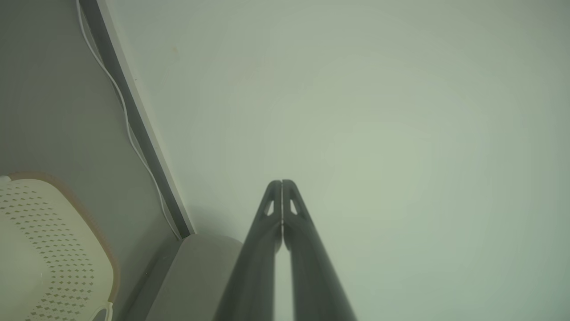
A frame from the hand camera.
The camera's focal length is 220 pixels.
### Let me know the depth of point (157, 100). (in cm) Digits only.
63.7

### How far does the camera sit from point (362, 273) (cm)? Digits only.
100.2

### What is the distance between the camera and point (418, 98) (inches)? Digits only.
23.7

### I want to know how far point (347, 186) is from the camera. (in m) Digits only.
0.763

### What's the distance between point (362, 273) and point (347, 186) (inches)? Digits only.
19.9

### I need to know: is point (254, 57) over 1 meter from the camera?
No.

